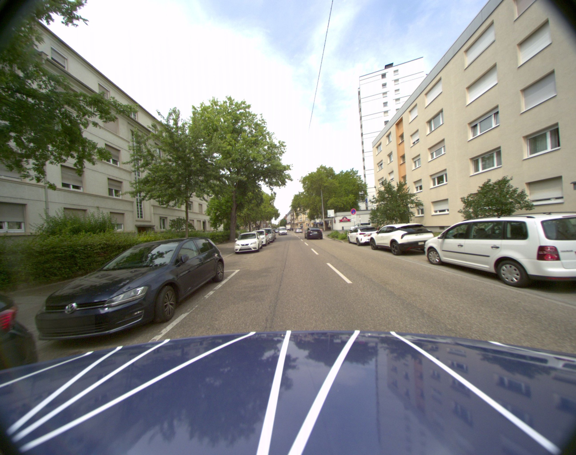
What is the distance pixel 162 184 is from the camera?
14376 millimetres

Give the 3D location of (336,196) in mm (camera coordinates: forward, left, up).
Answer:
(50690, -11846, 8341)

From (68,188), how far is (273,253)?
1569 centimetres

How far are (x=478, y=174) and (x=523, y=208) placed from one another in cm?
403

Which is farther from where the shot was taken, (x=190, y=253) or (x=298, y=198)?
(x=298, y=198)

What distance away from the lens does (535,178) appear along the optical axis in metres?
11.5

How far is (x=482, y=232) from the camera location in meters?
5.75

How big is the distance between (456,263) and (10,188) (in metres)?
21.7

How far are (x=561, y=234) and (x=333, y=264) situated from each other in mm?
5888

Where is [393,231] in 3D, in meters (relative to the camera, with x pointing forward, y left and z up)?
(10.19, -5.27, -0.09)

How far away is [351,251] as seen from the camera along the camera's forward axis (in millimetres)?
11704

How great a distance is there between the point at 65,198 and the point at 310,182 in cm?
4489

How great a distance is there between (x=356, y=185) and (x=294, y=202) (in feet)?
63.7

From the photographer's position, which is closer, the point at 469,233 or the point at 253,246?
the point at 469,233

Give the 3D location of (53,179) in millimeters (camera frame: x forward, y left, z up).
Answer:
(13453, 15676, 3321)

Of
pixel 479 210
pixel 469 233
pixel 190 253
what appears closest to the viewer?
pixel 190 253

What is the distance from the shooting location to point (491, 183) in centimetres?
1277

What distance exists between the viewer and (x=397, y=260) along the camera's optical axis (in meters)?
8.79

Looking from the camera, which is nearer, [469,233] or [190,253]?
[190,253]

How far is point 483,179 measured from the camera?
14779mm

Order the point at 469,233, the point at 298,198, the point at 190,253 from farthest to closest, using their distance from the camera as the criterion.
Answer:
the point at 298,198, the point at 469,233, the point at 190,253

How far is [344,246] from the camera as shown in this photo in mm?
14635

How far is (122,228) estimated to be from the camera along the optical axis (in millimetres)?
19040
